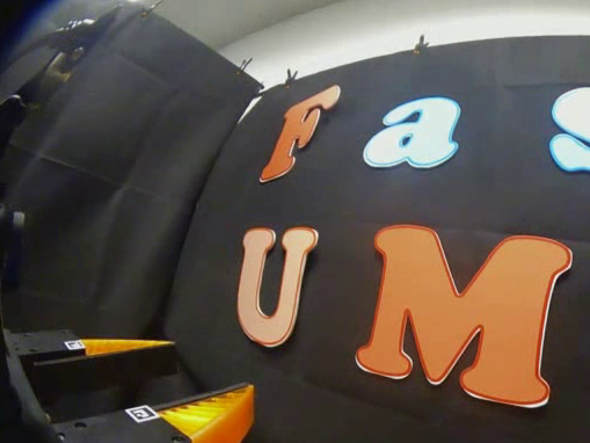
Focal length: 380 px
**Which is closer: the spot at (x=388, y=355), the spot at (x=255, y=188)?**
the spot at (x=388, y=355)

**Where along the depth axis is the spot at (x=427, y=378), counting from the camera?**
~21 inches

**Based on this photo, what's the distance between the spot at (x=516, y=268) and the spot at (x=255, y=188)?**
~31 inches

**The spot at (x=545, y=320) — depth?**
~17 inches

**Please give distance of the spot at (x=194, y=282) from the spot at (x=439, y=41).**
~43 inches

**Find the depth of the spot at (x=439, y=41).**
~38 inches

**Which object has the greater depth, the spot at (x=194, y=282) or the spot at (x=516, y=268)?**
the spot at (x=194, y=282)

